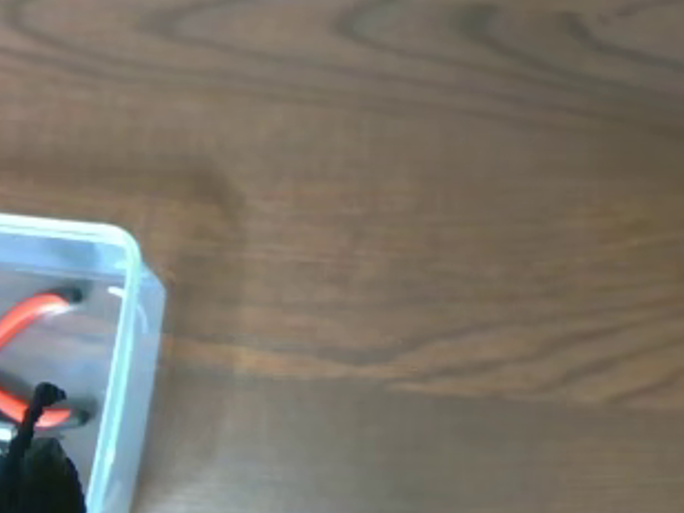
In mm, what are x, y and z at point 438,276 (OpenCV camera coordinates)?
(66, 13, 485)

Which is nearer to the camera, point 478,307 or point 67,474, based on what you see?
point 67,474

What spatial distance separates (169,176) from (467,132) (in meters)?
0.21

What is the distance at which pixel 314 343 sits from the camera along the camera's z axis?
18.83 inches

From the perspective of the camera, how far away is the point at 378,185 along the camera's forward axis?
0.50 metres

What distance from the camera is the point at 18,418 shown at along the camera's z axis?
462 mm

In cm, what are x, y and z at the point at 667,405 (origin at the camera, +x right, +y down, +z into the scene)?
(21.4, 9.8, 45.7)

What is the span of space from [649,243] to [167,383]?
1.103 ft

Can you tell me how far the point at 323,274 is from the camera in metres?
0.49

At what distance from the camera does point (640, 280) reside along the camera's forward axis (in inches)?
18.78

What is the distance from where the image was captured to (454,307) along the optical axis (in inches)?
18.86

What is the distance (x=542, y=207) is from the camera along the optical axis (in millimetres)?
492

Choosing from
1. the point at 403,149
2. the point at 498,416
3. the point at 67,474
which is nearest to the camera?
the point at 67,474

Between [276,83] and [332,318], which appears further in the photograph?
[276,83]

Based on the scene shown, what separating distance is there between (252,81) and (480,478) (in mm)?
315

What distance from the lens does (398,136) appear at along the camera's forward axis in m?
0.51

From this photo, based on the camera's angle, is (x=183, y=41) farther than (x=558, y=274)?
Yes

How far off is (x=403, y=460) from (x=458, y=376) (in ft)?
0.21

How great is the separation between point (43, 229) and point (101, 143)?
13.5 cm

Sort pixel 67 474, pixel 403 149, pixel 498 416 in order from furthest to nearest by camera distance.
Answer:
pixel 403 149, pixel 498 416, pixel 67 474

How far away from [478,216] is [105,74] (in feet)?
0.93

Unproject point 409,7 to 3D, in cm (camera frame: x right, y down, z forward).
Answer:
(5.2, -18.7, 53.3)

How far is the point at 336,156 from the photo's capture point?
50.8 cm
